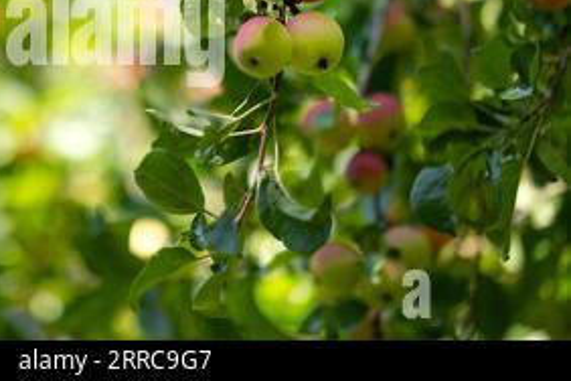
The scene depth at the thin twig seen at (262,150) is 1.7 meters.
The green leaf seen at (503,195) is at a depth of 1.8 meters.
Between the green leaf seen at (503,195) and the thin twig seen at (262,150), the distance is 0.2 meters.
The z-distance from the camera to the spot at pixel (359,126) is 2.1 meters.
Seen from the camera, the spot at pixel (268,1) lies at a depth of 1.8 meters.
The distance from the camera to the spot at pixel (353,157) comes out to 2.1 meters.
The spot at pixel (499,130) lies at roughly 1.9 meters from the camera.
